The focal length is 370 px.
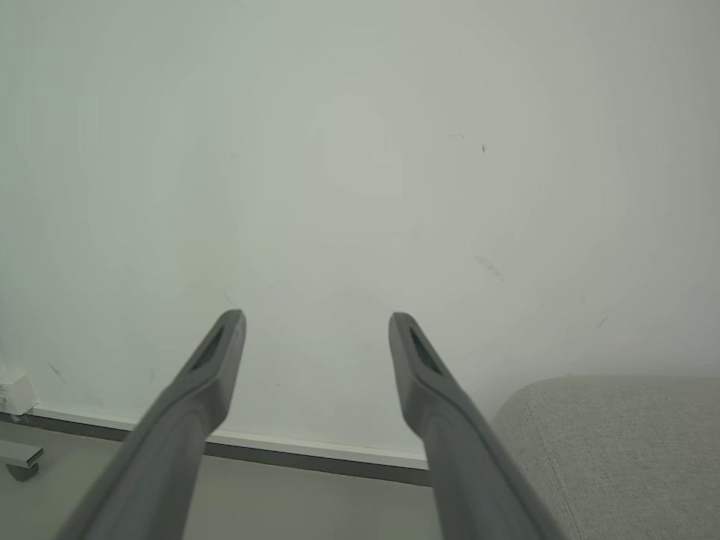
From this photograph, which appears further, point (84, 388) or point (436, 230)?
point (84, 388)

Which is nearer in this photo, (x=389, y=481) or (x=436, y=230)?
(x=436, y=230)

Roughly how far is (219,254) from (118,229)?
0.202m

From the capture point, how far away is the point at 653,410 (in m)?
0.368

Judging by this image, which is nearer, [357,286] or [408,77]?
[408,77]

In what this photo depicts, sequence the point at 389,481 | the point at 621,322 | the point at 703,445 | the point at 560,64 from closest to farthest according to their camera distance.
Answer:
the point at 703,445 < the point at 560,64 < the point at 621,322 < the point at 389,481

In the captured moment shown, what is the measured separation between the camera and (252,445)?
0.727m

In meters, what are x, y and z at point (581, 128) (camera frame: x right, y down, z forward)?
(0.275, -0.176, 0.496)

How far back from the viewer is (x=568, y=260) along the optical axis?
54.5cm

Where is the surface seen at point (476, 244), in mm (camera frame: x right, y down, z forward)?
(166, -37, 555)

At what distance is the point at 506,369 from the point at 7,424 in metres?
1.216

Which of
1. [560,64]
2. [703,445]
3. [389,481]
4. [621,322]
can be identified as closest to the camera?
[703,445]

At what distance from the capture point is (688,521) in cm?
25.6

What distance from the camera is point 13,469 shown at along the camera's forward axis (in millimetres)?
658

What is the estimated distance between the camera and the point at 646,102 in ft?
1.566

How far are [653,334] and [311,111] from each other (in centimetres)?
59.0

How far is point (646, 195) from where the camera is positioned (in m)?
0.508

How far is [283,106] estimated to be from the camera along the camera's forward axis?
1.750ft

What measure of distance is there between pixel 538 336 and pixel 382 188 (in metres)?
0.330

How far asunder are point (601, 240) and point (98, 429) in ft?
3.518

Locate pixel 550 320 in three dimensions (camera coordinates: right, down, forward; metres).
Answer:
(0.284, 0.077, 0.575)

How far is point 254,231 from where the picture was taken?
59.6 centimetres

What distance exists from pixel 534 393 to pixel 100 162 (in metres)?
0.746
